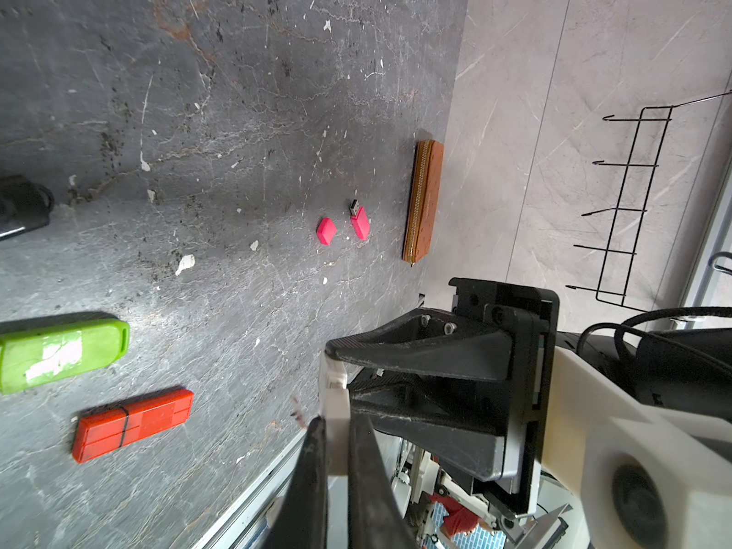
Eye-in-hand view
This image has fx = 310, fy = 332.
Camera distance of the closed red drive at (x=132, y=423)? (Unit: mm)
142
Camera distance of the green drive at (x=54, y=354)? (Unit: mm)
107
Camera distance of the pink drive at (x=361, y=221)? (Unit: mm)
343
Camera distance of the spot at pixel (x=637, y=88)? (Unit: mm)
601
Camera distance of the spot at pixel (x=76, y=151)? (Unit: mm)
105
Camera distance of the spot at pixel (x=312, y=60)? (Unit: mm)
220
